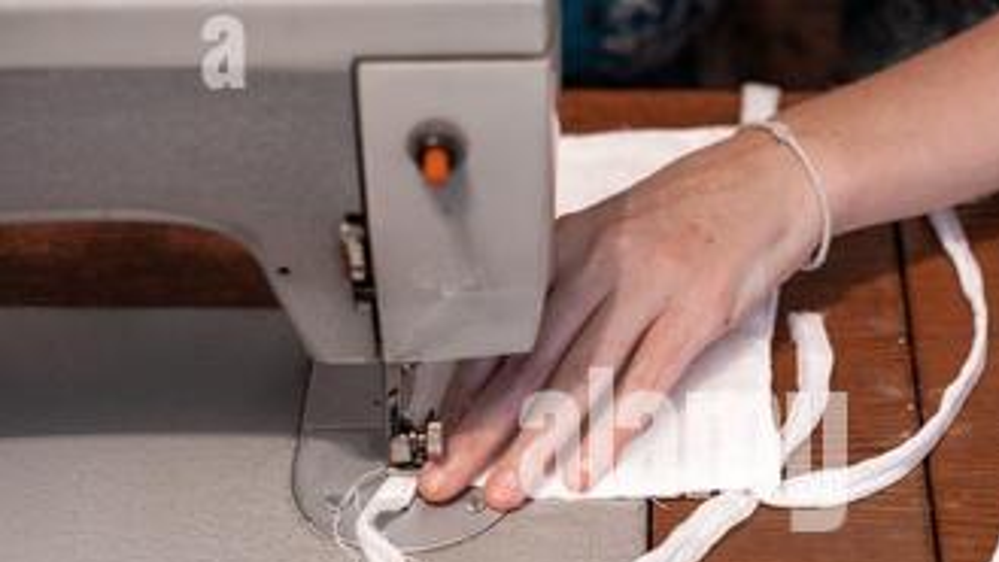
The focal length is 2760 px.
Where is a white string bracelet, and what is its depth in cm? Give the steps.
Pixel: (815, 186)
Opposite edges: (775, 119), (824, 265)
Span in the image = √((824 - 775)² + (265 - 119)²) = 154 px
True span ≈ 6.2 cm
Distance from the camera = focal length × true span / span in the image = 2760 × 6.2 / 154 = 111.1 cm
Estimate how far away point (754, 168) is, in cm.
110.2
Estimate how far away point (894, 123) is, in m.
1.131
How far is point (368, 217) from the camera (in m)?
0.929
